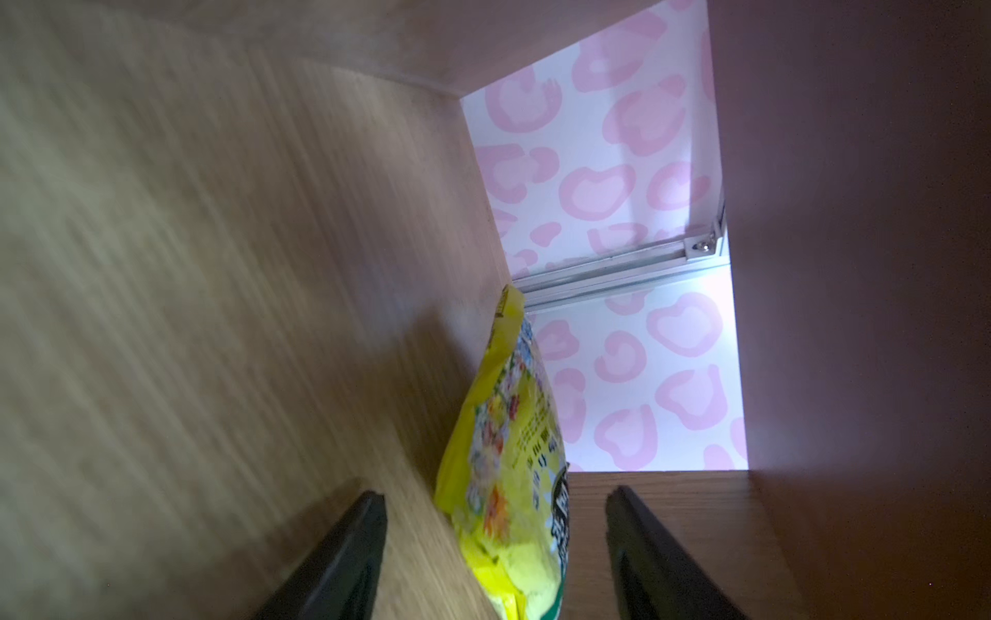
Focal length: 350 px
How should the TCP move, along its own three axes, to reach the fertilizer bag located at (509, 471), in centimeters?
right by 0.6 cm, down by 2.1 cm, forward by 3.0 cm
